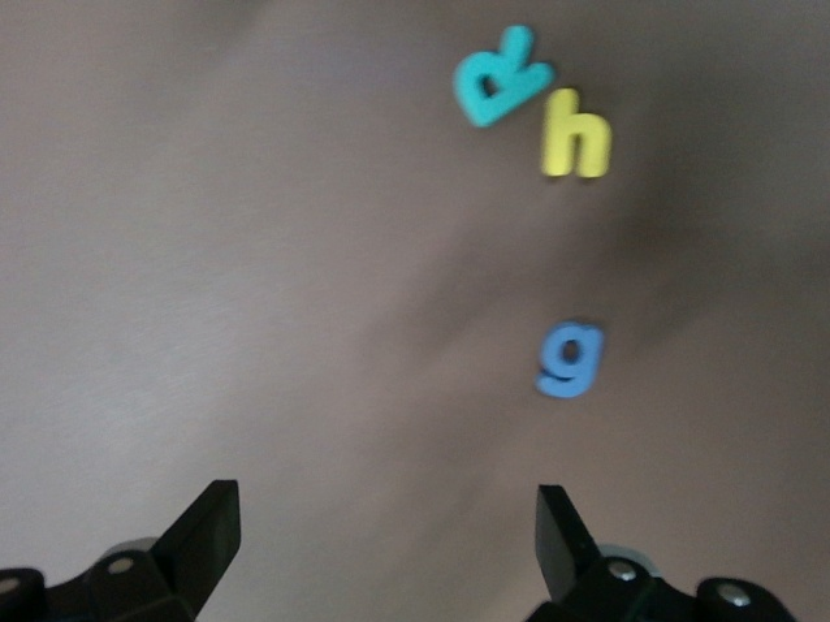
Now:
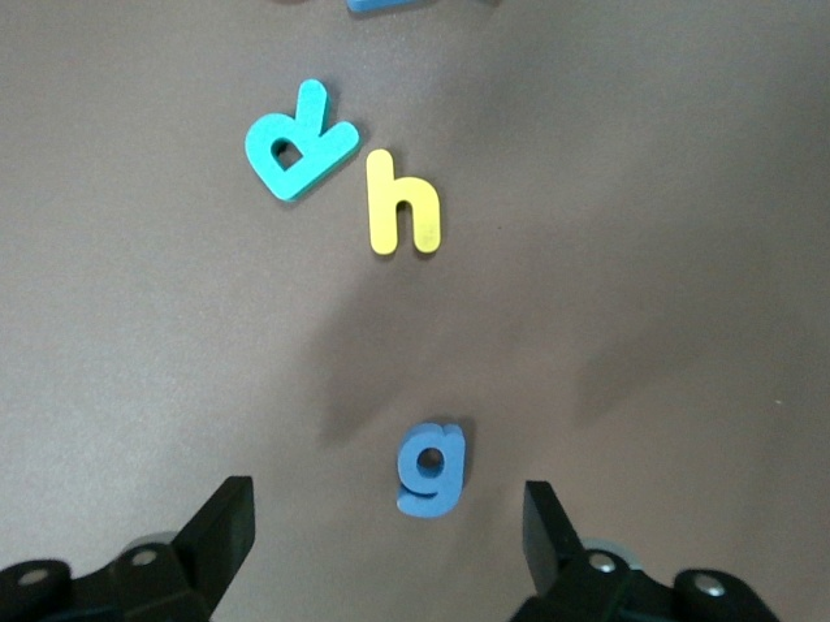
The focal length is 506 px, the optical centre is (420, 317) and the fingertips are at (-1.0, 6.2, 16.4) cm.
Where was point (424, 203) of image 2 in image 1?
[596, 136]
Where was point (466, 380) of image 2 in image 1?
[607, 287]
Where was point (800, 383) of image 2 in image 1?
out of view
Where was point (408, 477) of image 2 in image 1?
[550, 363]
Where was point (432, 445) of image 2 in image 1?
[574, 338]
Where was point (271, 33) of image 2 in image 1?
out of view
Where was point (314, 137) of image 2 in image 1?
[512, 73]
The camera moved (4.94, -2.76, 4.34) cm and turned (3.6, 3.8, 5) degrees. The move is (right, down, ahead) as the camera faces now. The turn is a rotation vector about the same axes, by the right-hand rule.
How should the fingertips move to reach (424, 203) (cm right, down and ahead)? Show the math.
In image 1: (596, 136)
Lens distortion: small
Without the rotation = (596, 136) rotated by (-3.6, -3.8, -5) degrees = (542, 162)
Shift in x = 542 - 424 = 118 px
Pixels from centre = 542 - 420 = 122 px
Depth = (focal length × move right - pixels from centre × move ahead) / shift = (506 × 4.94 - 122 × 4.34) / 118 = (2499.64 - 529.48) / 118 = 1970.16 / 118 = 16.7 cm
Right of the camera = (x - centre x) × depth / focal length = (424 - 420) × 16.7 / 506 = 0.1 cm
Down from the camera = (y - centre y) × depth / focal length = (203 - 317) × 16.7 / 506 = -3.8 cm
From the fingertips = (right, down, depth) - fingertips = (0.1, -3.8, 16.7) - (-1.0, 6.2, 16.4) = (1.1, -10.0, 0.3) cm
Would closing now pinch that exact spot? no
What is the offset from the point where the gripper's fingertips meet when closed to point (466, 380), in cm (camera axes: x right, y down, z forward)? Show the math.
In image 1: (607, 287)
Lens distortion: small
Without the rotation = (607, 287) rotated by (-3.6, -3.8, -5) degrees = (567, 305)
Shift in x = 567 - 466 = 101 px
Pixels from centre = 567 - 420 = 147 px
Depth = (focal length × move right - pixels from centre × move ahead) / shift = (506 × 4.94 - 147 × 4.34) / 101 = (2499.64 - 637.98) / 101 = 1861.66 / 101 = 18.4 cm
Right of the camera = (x - centre x) × depth / focal length = (466 - 420) × 18.4 / 506 = 1.7 cm
Down from the camera = (y - centre y) × depth / focal length = (380 - 317) × 18.4 / 506 = 2.3 cm
From the fingertips = (right, down, depth) - fingertips = (1.7, 2.3, 18.4) - (-1.0, 6.2, 16.4) = (2.7, -3.9, 2.0) cm
Would closing now pinch that exact spot? no
